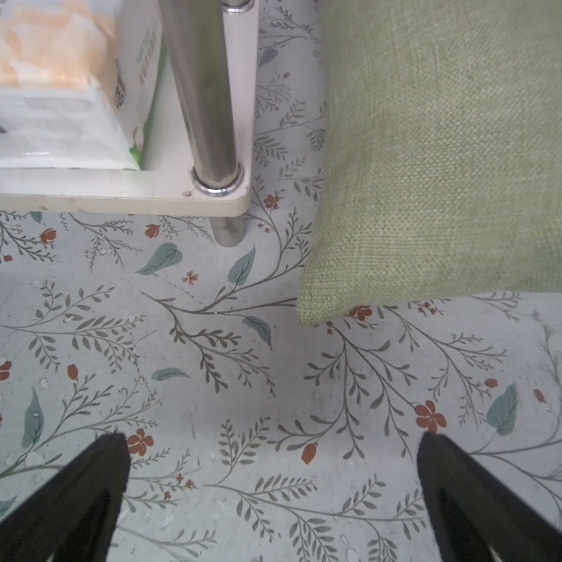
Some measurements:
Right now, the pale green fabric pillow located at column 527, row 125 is 16.2 centimeters from the gripper tips.
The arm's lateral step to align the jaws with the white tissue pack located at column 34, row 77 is 10.3 centimeters to the left.
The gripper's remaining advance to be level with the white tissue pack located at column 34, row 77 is 9.1 centimeters.
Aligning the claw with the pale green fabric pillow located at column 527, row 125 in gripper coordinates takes 10.9 centimeters to the right and 8.1 centimeters up.
